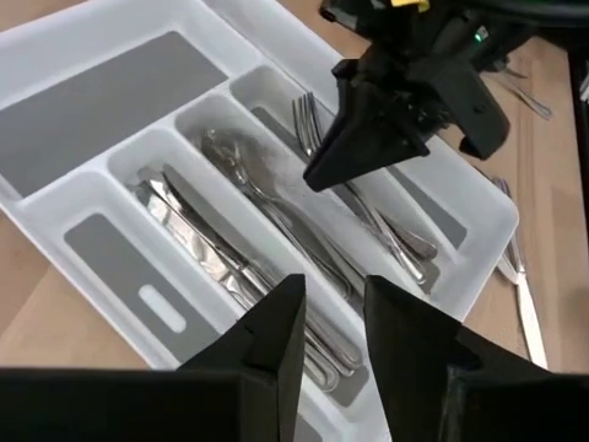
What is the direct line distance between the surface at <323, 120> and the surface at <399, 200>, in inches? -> ~3.9 in
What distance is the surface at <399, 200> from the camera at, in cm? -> ~35.5 cm
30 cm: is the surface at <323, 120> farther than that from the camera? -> yep
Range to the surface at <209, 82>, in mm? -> ~385 mm
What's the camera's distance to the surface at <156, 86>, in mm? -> ~365 mm
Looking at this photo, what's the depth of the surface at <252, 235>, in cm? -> ~30.9 cm
